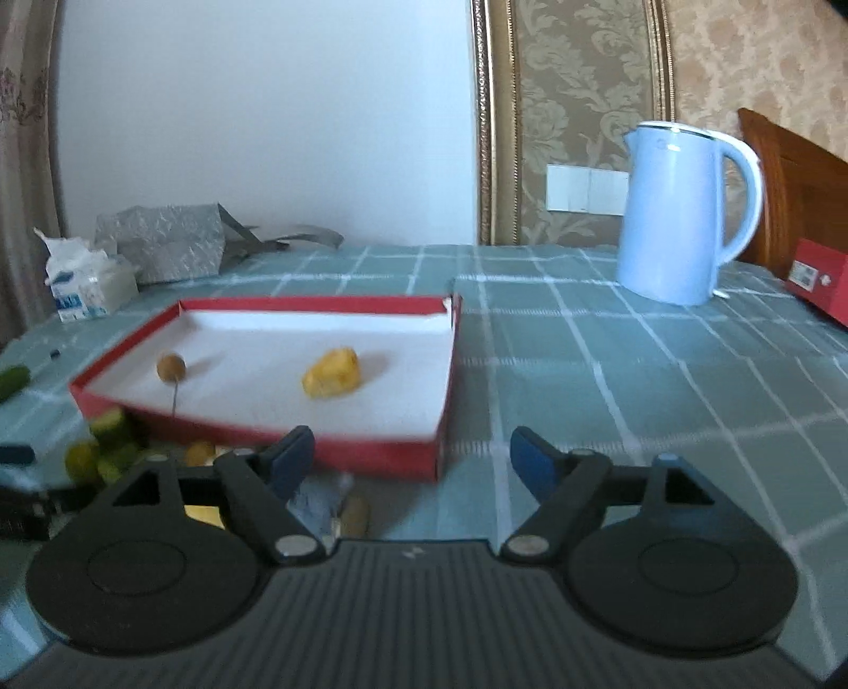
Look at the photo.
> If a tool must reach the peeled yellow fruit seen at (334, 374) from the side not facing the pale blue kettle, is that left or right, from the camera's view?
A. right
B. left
B. left
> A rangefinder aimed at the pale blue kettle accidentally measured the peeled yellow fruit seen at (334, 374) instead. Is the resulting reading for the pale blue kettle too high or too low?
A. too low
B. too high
A. too low
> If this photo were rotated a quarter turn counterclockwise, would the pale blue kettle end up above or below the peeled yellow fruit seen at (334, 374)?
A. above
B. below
A. above
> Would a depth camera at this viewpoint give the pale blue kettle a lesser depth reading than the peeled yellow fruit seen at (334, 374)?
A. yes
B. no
B. no
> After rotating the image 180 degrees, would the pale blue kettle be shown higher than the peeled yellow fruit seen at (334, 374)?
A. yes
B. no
B. no
